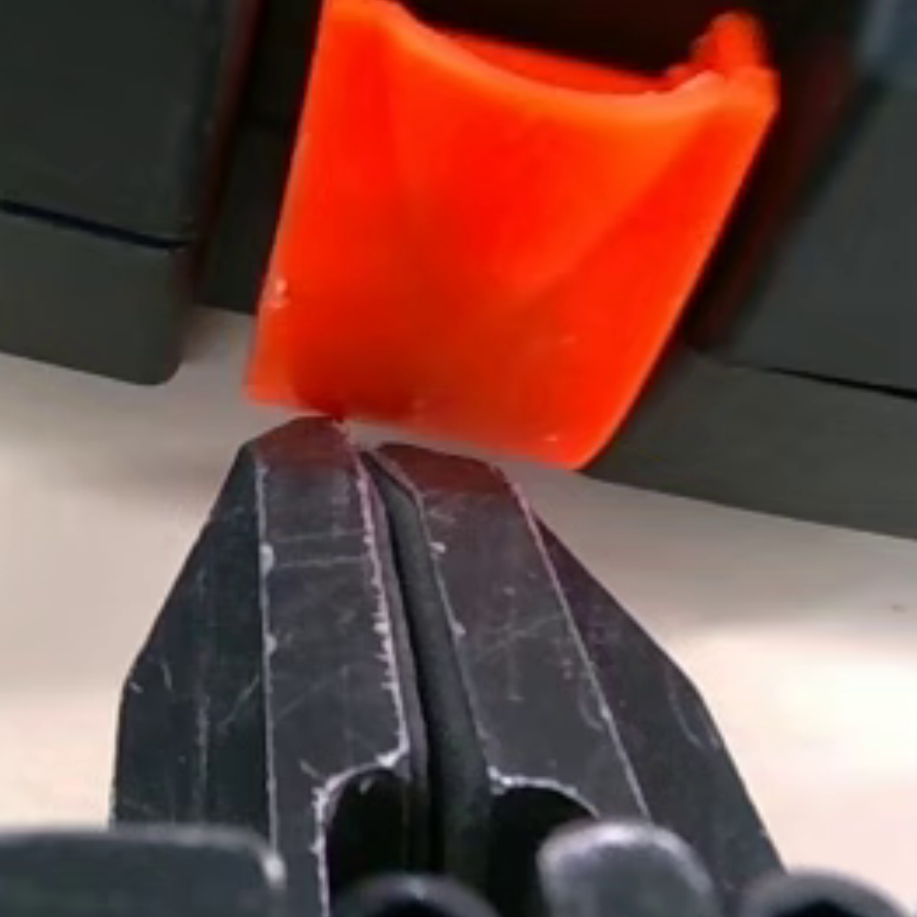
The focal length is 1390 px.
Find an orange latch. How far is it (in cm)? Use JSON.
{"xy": [505, 211], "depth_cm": 8.0}
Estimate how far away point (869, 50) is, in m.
0.07
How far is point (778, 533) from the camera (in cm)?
11.9
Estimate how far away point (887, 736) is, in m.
0.11
